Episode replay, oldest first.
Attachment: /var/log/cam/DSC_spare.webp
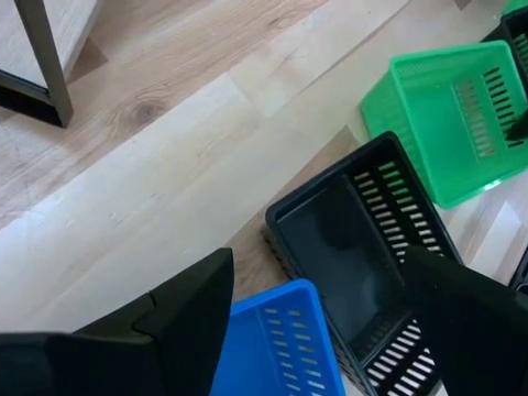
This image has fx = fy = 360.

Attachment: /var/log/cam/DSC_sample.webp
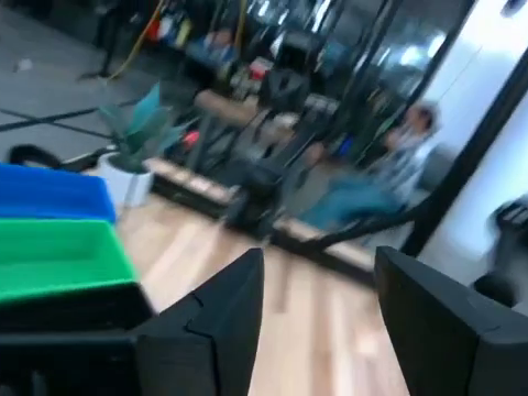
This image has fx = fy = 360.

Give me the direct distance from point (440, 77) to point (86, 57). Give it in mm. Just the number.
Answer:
4244
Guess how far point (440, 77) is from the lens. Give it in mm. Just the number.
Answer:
3636
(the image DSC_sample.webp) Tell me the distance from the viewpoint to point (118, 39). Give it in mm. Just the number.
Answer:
4278
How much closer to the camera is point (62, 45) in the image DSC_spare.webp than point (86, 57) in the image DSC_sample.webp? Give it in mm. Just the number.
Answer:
4454
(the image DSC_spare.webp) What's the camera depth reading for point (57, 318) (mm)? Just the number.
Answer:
192
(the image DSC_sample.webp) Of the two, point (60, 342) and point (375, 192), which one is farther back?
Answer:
point (375, 192)
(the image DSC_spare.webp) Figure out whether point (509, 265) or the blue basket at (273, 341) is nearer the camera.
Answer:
blue basket at (273, 341)
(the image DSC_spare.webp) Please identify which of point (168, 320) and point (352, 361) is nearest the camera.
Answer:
point (168, 320)
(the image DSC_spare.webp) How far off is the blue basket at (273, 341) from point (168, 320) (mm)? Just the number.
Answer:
178
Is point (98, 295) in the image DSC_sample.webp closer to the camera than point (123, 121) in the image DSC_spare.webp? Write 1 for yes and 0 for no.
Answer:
0
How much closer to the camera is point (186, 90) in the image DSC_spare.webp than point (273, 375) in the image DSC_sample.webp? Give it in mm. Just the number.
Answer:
258
